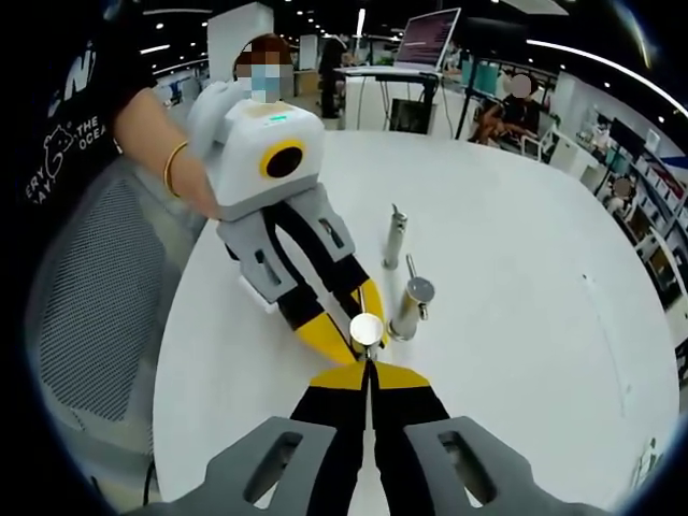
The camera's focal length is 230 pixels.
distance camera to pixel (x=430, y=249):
10.0 inches
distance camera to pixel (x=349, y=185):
13.1 inches
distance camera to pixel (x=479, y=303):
8.3 inches
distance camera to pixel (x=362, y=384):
3.3 inches
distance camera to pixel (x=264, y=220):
5.6 inches
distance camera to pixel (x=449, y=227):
11.1 inches
